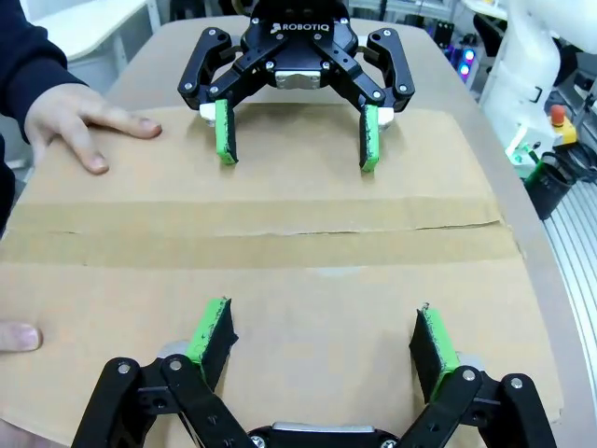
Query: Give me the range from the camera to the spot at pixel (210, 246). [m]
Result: 0.181
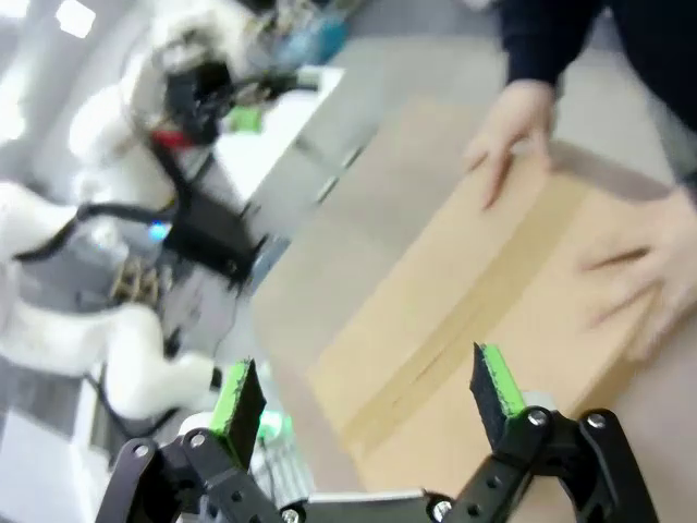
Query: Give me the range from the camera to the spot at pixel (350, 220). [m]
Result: 0.732
